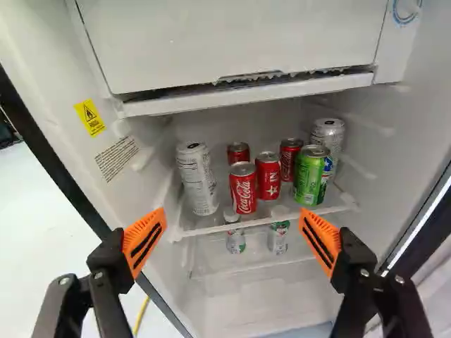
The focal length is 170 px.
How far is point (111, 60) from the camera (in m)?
0.18
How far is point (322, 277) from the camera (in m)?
0.58
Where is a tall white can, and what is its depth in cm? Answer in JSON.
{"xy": [197, 179], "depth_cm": 31.5}
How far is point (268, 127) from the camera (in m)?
0.53
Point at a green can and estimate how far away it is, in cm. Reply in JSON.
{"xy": [310, 176], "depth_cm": 31.8}
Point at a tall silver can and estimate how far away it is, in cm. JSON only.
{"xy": [328, 134], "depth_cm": 32.9}
